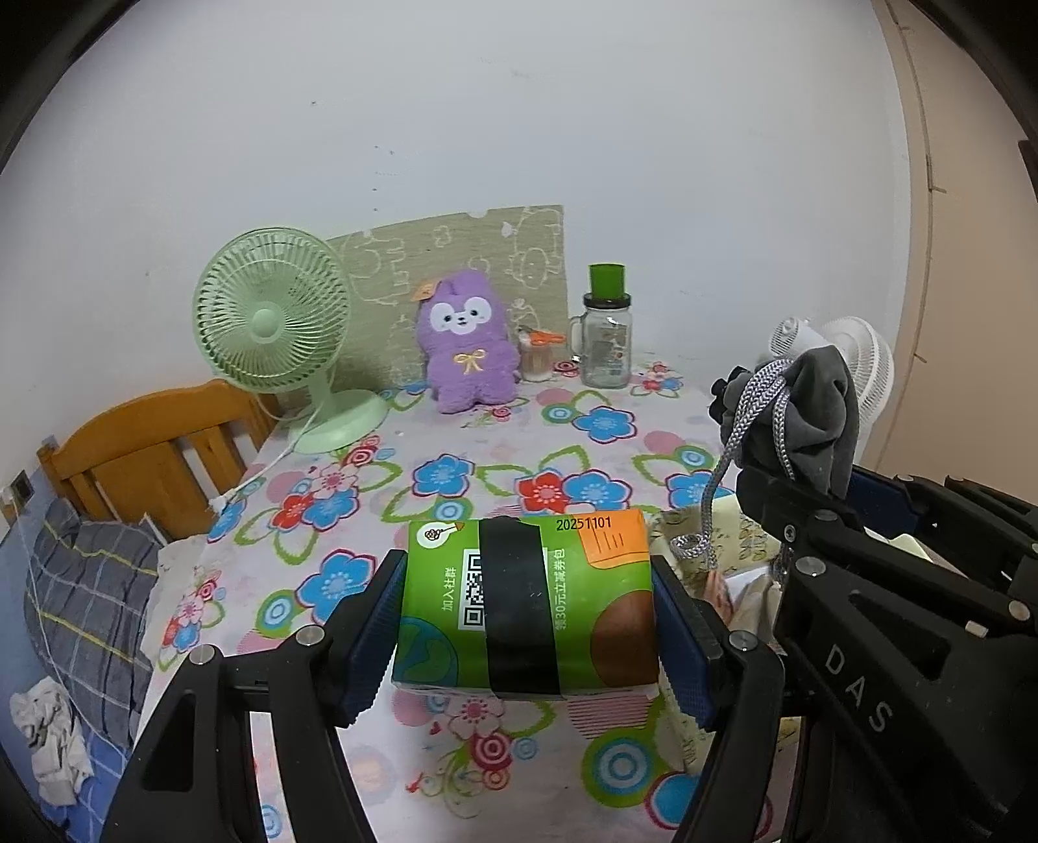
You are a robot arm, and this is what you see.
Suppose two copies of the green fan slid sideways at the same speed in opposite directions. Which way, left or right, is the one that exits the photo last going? Right.
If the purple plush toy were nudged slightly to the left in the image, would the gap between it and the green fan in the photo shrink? Yes.
